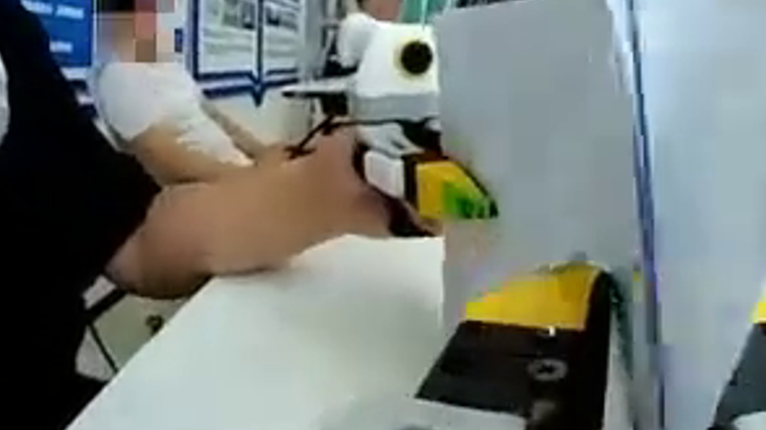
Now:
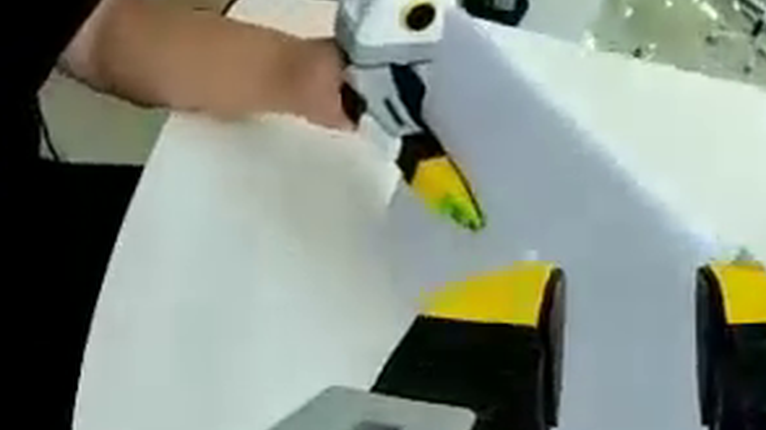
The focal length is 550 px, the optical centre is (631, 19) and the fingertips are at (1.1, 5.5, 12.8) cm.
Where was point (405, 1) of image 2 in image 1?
[395, 40]
